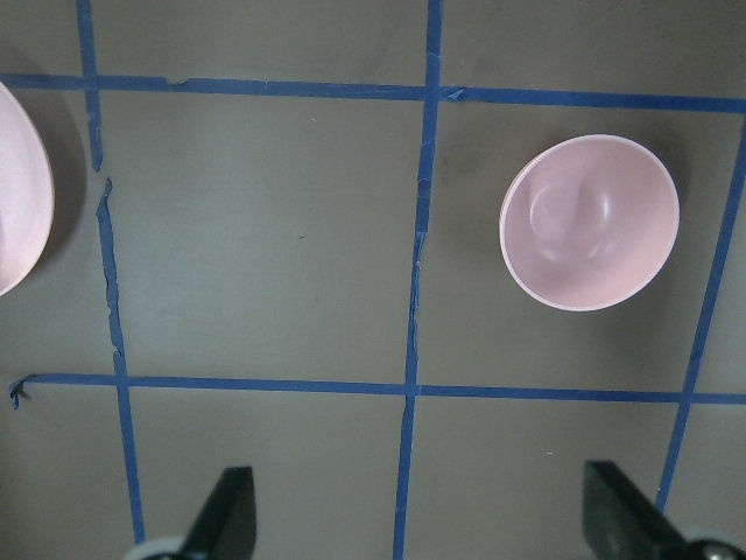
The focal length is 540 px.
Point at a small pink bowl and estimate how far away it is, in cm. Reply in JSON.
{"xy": [589, 215], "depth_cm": 40.5}
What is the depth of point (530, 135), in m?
0.40
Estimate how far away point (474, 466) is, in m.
0.48
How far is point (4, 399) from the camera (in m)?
0.46
